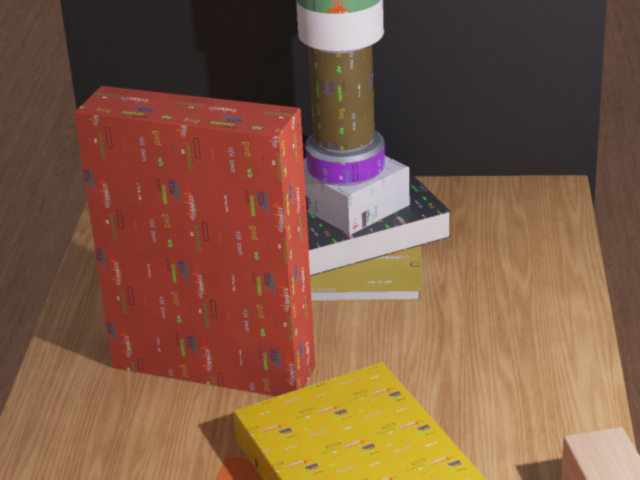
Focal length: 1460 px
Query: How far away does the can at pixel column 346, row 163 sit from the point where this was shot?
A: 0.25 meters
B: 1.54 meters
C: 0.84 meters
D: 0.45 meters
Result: B
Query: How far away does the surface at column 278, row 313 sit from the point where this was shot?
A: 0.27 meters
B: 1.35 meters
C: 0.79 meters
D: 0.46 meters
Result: B
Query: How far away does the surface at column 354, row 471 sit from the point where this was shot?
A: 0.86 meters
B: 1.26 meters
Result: B
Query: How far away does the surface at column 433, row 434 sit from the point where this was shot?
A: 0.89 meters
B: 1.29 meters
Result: B
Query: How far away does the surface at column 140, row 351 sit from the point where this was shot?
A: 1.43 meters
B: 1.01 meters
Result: A
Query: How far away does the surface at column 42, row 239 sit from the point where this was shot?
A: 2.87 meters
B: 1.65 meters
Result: A
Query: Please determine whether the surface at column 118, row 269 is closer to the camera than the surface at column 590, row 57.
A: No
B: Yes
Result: B
